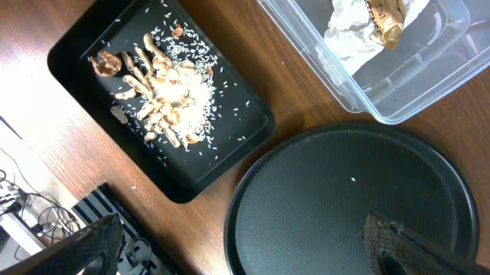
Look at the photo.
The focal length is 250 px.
In the wrist camera view, aligning the jaws with the gold-brown wrapper at pixel x=393, y=11 takes a move of 6.7 inches right and 3.1 inches up.
The along-axis distance from the fingertips to the black tray at pixel x=191, y=171 works out to 9.7 inches.
I need to move sideways to line up with the black tray at pixel x=191, y=171, and the move is 3.2 inches left.
